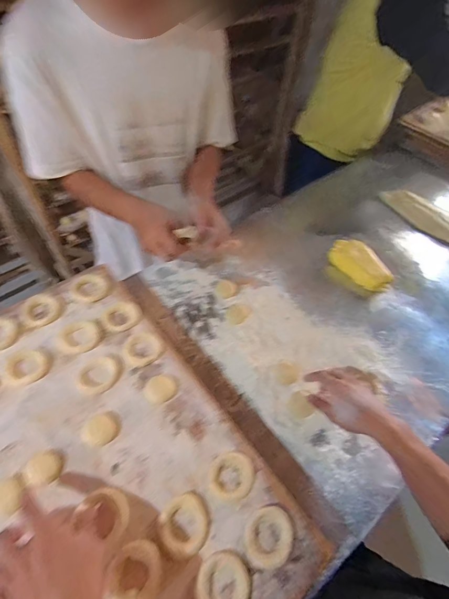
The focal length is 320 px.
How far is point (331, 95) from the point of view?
99.0cm

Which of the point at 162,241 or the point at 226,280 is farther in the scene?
the point at 226,280

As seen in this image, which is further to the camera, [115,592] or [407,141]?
[407,141]

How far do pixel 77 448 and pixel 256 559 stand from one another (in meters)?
0.281

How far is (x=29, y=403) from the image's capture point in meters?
0.484

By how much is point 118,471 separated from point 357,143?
116.7 cm

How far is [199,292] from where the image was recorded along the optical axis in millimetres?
719

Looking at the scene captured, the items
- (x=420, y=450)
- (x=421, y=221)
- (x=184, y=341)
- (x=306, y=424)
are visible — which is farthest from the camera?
(x=421, y=221)

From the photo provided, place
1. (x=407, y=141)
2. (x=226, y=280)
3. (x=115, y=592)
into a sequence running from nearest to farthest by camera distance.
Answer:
(x=115, y=592) < (x=226, y=280) < (x=407, y=141)

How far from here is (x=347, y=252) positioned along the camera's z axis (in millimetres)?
765

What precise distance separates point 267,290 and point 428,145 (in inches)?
34.32

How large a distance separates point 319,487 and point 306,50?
2.116 m

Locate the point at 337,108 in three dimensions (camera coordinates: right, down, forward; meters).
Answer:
(0.359, -0.609, 1.014)

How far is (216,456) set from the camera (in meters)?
0.466

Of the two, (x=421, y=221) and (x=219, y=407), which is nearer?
(x=219, y=407)

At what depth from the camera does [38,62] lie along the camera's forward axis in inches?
21.51

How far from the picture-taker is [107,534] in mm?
393

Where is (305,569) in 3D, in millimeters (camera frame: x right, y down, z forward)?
(101, 338, 398)

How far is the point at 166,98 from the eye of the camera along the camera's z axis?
67.7cm

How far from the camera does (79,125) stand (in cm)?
63.8

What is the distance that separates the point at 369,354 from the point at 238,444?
1.131 feet

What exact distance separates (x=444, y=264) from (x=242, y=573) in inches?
31.43

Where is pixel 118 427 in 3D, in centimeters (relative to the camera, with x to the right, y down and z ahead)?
(-16.0, 19.4, 48.0)
